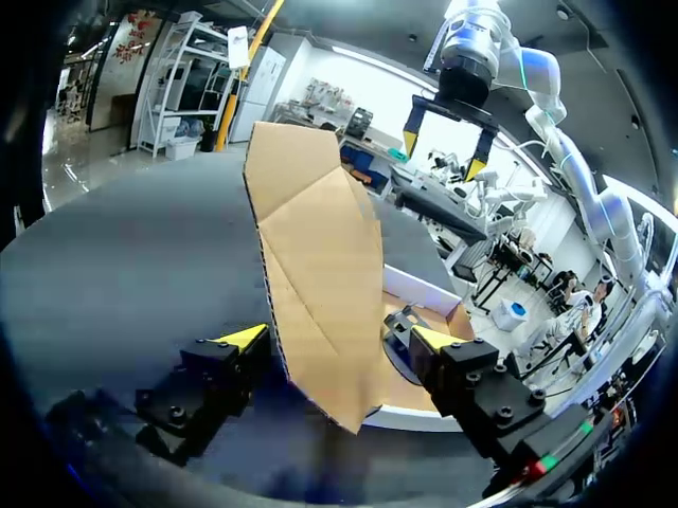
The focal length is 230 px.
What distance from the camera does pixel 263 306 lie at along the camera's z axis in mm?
208

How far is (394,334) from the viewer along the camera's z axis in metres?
0.221

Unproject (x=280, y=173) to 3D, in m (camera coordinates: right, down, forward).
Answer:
(-0.027, -0.034, 0.095)

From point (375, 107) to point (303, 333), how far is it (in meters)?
4.997

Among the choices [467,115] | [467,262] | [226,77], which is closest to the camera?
[467,115]

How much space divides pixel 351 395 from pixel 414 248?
43.8cm

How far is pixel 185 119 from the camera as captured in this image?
2091 mm

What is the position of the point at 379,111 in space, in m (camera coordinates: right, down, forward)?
(0.817, -2.881, 4.019)

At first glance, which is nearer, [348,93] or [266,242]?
[266,242]

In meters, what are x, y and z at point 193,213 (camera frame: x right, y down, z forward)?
(-0.215, -0.052, 0.273)

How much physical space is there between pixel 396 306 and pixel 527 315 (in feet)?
8.974

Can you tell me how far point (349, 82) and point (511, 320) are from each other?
16.682ft

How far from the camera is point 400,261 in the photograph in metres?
0.407

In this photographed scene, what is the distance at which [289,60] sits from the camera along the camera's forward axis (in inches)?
128.69

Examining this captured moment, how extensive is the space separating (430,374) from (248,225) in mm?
301

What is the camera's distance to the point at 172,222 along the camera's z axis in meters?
0.238

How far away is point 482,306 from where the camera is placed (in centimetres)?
212.5

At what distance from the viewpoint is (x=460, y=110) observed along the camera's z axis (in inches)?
9.13

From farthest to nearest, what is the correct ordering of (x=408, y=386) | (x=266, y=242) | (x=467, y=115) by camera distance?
(x=467, y=115)
(x=408, y=386)
(x=266, y=242)

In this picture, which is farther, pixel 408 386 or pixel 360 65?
pixel 360 65

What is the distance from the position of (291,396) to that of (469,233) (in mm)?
1472

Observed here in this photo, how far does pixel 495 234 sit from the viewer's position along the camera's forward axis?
161.5cm
